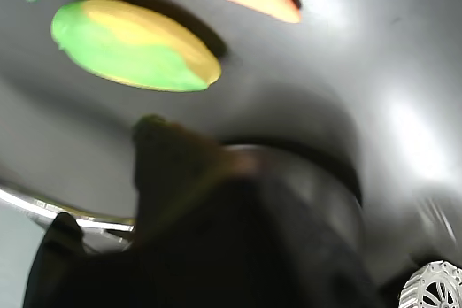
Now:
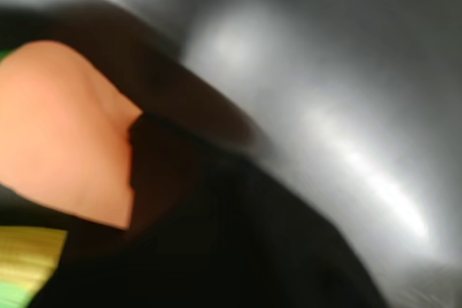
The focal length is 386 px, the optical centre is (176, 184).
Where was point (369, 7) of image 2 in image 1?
out of view
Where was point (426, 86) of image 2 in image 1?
out of view
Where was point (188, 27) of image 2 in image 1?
out of view
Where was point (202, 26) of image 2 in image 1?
out of view
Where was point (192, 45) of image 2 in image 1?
out of view
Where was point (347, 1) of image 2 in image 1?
out of view
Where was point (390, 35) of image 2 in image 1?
out of view
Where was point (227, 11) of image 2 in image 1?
out of view
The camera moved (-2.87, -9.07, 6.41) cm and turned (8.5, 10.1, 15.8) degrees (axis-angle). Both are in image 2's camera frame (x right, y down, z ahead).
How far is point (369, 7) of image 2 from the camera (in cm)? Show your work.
Match in image 1: out of view, so can't triangulate
Estimated depth ≈ 10.3 cm
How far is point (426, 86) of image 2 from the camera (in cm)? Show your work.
Match in image 1: out of view, so can't triangulate
Estimated depth ≈ 12.2 cm
